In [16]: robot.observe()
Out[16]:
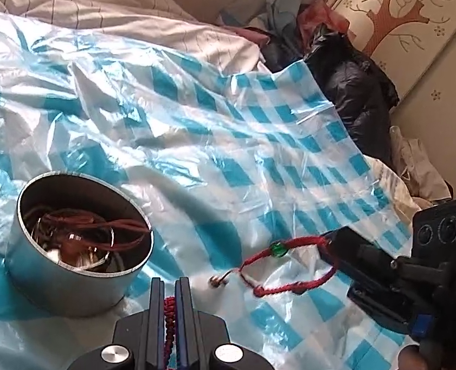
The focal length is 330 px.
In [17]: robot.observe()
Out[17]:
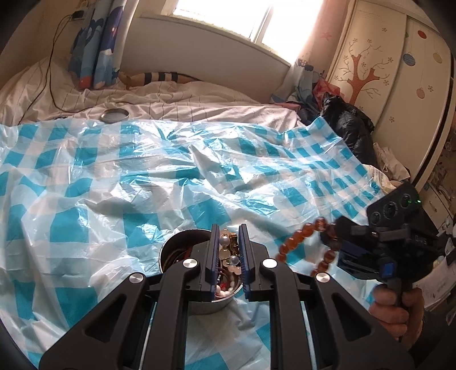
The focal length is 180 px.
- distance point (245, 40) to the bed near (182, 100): 626 mm
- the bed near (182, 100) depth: 687 mm
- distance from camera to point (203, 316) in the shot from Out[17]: 155 mm
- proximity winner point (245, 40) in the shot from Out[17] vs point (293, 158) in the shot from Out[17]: point (293, 158) in the shot from Out[17]
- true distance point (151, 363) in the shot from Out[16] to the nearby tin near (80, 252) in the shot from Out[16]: 155 mm
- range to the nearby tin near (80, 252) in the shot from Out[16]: 206 mm
